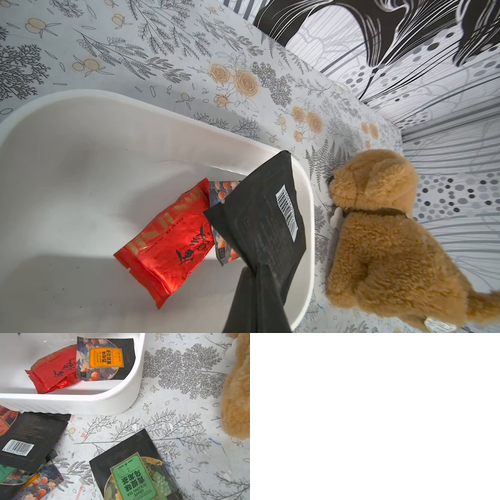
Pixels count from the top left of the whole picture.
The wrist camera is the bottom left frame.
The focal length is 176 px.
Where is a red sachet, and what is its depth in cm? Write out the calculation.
Location: (52, 371)
Edges: (33, 381), (76, 362)
Size in the image = sqrt((76 - 33)^2 + (381 - 362)^2) = 47 px
Real size: about 6.7 cm
Distance from the camera = focal length * real size / size in the image = 176 * 6.7 / 47 = 25.1 cm
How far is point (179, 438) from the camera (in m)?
0.21
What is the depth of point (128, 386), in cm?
19.4
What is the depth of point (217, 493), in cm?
17.9
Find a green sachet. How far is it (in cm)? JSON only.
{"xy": [135, 477], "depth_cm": 19.6}
